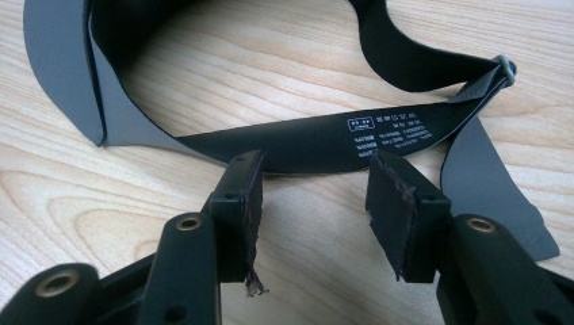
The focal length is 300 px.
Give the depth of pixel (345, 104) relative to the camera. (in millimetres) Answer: 137 millimetres
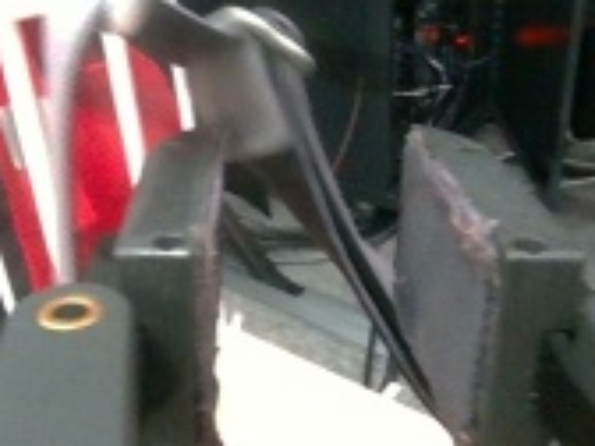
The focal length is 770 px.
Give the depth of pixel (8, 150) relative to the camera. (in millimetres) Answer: 257 millimetres
